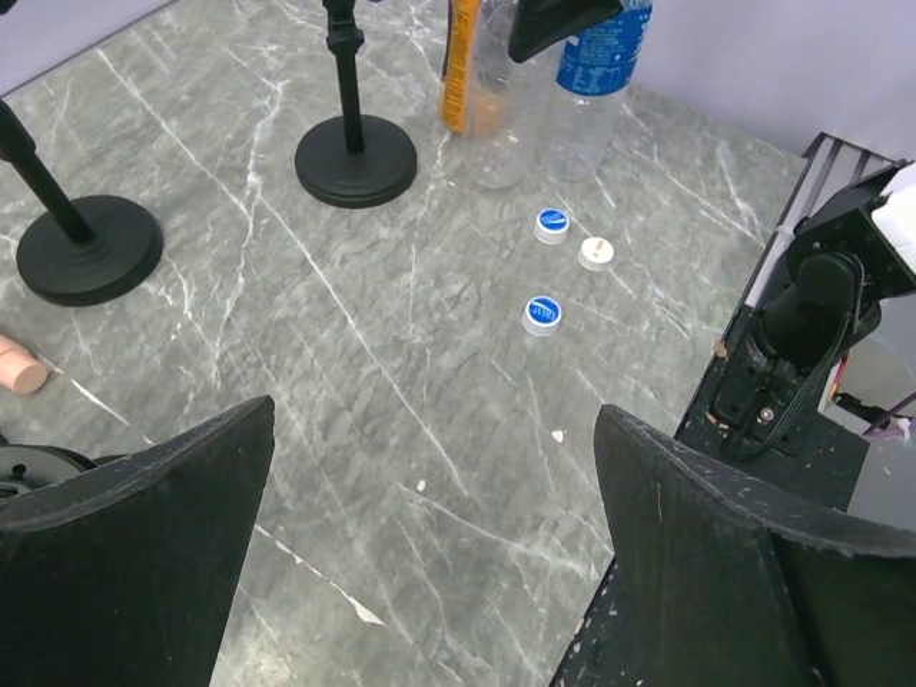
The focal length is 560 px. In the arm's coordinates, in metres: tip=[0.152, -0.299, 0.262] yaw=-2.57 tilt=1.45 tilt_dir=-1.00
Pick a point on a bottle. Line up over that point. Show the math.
Bottle: at (598, 57)
Going straight down, the gripper lands at: (417, 580)
Offset right in the picture ~ 0.118 m
Offset up in the picture ~ 0.356 m
Picture right, in the arm's axes = (cos(yaw), sin(yaw)) = (cos(-2.57), sin(-2.57)) = (-0.841, -0.541)
Picture up, in the arm's axes = (-sin(yaw), cos(yaw)) = (0.541, -0.841)
Move = offset right * picture right + offset up * picture up = 0.118 * (-0.841, -0.541) + 0.356 * (0.541, -0.841) = (0.093, -0.363) m
New position = tip + move = (0.152, -0.299) + (0.093, -0.363) = (0.245, -0.662) m
Length of the move = sqrt(0.093**2 + (-0.363)**2) = 0.375 m
Lined up before the move (within 0.02 m)? 0.375 >= 0.02, so no
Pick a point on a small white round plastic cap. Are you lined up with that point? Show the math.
Small white round plastic cap: at (596, 254)
Going straight down, the gripper lands at: (417, 580)
Offset right in the picture ~ 0.142 m
Offset up in the picture ~ 0.268 m
Picture right, in the arm's axes = (cos(yaw), sin(yaw)) = (cos(-2.57), sin(-2.57)) = (-0.841, -0.541)
Picture up, in the arm's axes = (-sin(yaw), cos(yaw)) = (0.541, -0.841)
Move = offset right * picture right + offset up * picture up = 0.142 * (-0.841, -0.541) + 0.268 * (0.541, -0.841) = (0.026, -0.302) m
New position = tip + move = (0.152, -0.299) + (0.026, -0.302) = (0.178, -0.601) m
Length of the move = sqrt(0.026**2 + (-0.302)**2) = 0.303 m
Lined up (within 0.02 m)? 0.303 >= 0.02, so no
